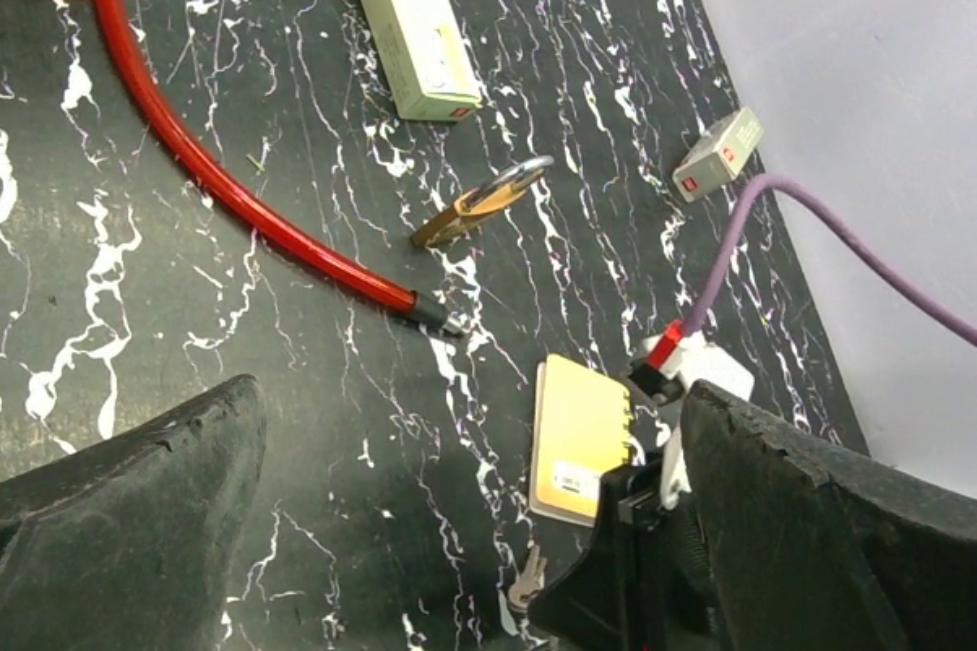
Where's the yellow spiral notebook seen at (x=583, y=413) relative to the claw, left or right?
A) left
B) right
B) right
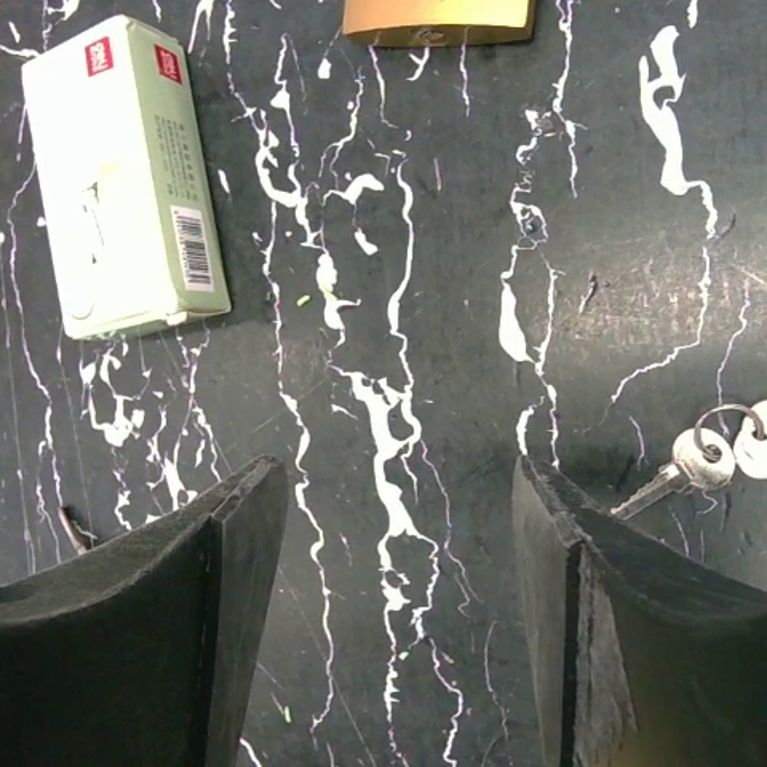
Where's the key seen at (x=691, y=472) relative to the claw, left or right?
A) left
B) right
B) right
